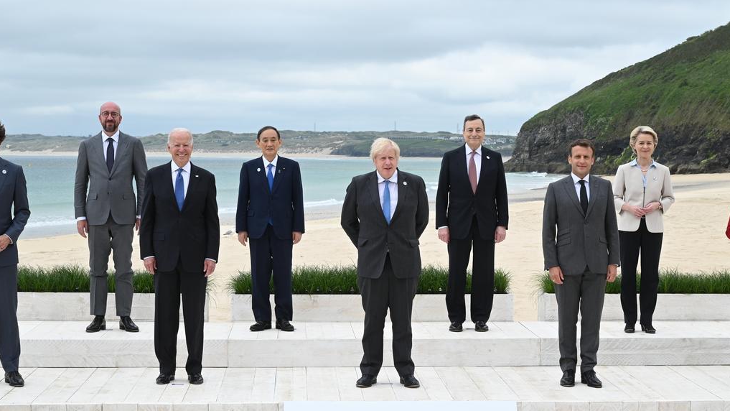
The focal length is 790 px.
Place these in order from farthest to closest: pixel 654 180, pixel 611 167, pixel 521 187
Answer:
1. pixel 611 167
2. pixel 521 187
3. pixel 654 180

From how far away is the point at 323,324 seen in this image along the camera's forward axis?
6248 mm

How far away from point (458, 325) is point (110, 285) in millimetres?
2836

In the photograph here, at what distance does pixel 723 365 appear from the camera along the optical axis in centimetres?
568

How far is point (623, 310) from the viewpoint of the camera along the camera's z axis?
610cm

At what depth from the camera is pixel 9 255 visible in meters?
4.98

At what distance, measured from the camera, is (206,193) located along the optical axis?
5.00 meters

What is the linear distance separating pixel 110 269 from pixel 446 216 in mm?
5093

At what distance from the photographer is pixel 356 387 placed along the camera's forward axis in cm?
500

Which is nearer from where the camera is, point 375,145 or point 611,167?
point 375,145

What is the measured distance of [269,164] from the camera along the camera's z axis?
234 inches

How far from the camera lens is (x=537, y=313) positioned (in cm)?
768

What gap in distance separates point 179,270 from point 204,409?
98 cm

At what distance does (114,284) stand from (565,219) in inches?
144

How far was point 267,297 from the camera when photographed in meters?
5.93

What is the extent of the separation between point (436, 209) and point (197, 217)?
1775mm

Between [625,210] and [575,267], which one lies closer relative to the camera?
[575,267]

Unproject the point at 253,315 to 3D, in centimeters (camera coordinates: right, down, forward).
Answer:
(-87, 86, 621)

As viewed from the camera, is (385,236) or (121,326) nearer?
(385,236)

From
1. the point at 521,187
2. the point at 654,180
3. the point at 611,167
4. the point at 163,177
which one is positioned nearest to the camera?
the point at 163,177

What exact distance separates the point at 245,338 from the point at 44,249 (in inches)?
465

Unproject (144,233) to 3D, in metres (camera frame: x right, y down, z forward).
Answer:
(-1.38, 0.18, 4.97)

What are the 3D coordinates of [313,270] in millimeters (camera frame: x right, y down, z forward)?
(-454, 573, 6934)
